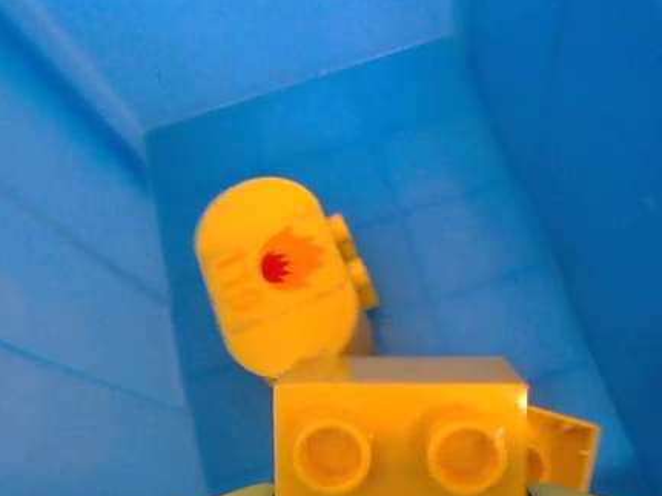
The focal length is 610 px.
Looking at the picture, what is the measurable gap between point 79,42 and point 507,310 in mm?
157

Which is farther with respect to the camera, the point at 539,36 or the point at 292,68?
the point at 292,68

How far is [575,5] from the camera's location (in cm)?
12.7

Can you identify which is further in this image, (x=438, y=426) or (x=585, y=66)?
(x=585, y=66)

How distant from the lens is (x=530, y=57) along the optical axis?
6.30 inches

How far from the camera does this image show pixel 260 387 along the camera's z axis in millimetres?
190

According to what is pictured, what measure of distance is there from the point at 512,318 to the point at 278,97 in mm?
121

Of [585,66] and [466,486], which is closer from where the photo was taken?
[466,486]

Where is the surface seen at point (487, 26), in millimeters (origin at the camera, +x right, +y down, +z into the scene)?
(49, -69, 188)

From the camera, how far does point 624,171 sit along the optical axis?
0.125 metres

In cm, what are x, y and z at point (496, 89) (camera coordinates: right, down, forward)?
(5.5, -5.2, 19.7)

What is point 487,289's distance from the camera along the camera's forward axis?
18.8cm

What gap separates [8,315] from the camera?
12.8 centimetres

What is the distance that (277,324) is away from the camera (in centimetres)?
16.5

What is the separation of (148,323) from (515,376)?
137 mm

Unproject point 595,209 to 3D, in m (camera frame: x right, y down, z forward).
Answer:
(0.066, -0.010, 0.146)

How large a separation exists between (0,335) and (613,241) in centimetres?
13.5

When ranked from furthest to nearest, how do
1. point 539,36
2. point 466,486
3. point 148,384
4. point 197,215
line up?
point 197,215 > point 148,384 > point 539,36 > point 466,486

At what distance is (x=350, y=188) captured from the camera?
21.4cm

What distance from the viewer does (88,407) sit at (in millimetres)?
142

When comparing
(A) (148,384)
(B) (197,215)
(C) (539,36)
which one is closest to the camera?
(C) (539,36)

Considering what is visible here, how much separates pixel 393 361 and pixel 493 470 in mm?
25

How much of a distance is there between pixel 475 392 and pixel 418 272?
0.124 meters
